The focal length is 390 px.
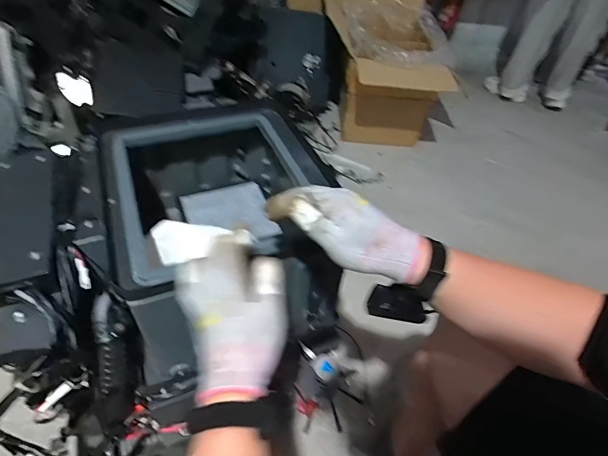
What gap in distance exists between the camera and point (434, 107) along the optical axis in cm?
186.7

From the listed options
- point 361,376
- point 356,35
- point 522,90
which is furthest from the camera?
point 522,90

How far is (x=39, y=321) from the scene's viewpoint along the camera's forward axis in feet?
1.56

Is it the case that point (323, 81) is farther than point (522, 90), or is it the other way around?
point (522, 90)

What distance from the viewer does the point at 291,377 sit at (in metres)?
0.83

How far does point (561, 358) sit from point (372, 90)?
123.2 cm

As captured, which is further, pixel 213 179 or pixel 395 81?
pixel 395 81

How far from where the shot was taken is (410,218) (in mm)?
1623

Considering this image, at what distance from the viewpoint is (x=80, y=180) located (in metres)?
0.62

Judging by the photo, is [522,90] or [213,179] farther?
[522,90]

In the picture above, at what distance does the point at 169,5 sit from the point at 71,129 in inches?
21.65

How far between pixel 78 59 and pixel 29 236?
107.1 centimetres

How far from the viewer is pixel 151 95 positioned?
1420mm

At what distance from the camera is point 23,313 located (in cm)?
47.4

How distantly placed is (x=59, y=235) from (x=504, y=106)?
200.8 cm

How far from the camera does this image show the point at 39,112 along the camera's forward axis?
138.1 cm

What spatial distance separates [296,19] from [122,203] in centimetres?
134.5

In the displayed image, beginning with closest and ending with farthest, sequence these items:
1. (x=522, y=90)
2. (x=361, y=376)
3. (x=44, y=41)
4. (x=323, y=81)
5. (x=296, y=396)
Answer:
(x=296, y=396) → (x=361, y=376) → (x=44, y=41) → (x=323, y=81) → (x=522, y=90)

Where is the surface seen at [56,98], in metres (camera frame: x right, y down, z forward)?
(-0.850, -0.446, 1.349)

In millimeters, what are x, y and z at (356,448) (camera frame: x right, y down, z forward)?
(121, 510, 901)

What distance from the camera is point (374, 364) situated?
1.06 metres

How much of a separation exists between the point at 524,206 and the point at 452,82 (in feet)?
2.13

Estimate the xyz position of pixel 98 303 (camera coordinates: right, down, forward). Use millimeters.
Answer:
(-288, 106, 550)
